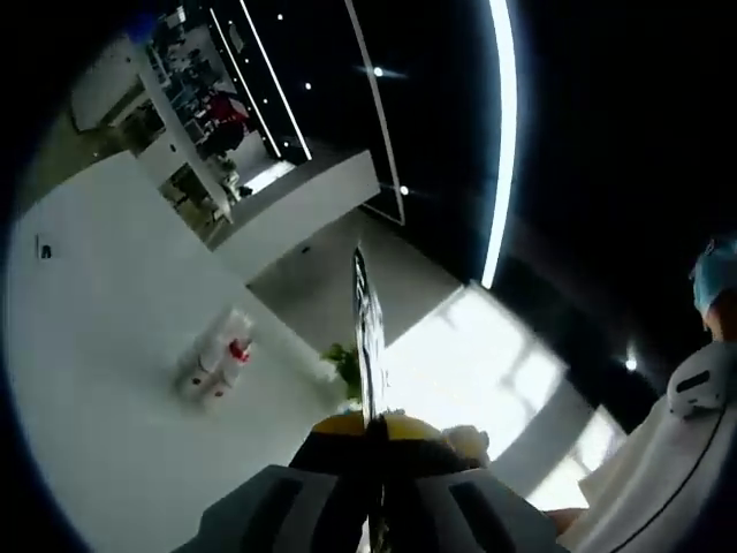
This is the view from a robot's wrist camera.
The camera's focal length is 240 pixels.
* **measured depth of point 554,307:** 7.6 feet.
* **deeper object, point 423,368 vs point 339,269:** Point 339,269.
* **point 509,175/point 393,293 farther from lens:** Point 393,293.
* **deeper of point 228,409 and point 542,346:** Point 542,346.
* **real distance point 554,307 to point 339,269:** 9.3 feet.
